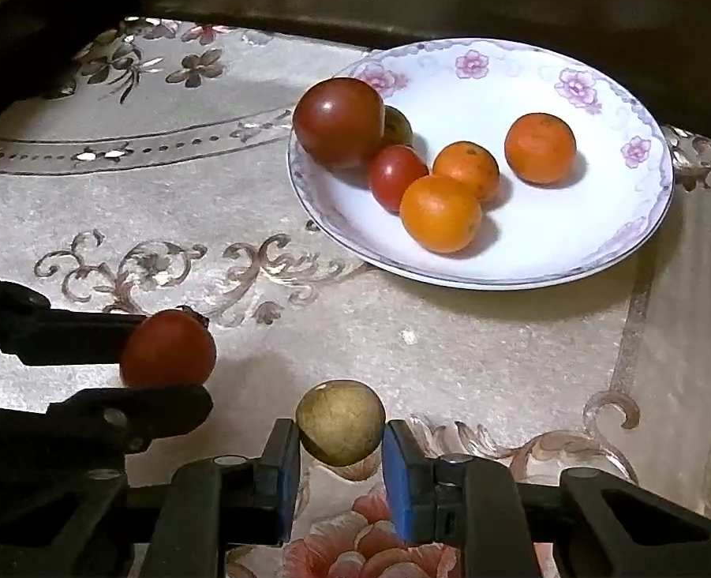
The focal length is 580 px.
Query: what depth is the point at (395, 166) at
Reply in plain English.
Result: Roughly 25.3 cm.
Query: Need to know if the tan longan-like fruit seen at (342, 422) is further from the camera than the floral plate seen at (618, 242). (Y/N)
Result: N
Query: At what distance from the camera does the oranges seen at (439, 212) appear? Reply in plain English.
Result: 23.5 cm from the camera.
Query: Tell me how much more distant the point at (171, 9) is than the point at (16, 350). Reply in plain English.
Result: 25.6 cm, approximately.
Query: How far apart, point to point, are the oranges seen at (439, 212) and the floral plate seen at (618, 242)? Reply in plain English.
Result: That's roughly 7.6 cm.
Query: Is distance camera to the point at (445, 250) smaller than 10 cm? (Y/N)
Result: N
